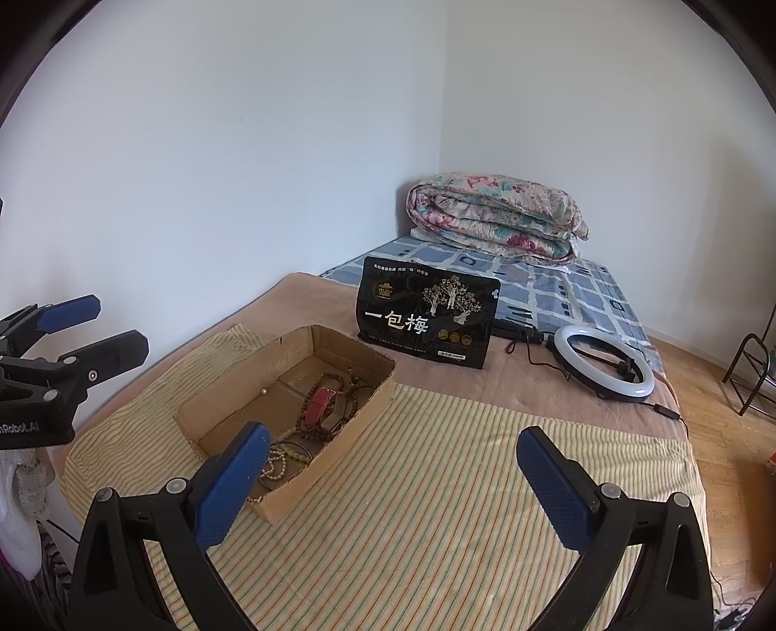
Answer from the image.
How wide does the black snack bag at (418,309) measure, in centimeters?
15.0
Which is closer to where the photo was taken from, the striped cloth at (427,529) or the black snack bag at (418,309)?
striped cloth
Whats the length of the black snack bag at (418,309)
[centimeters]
23.4
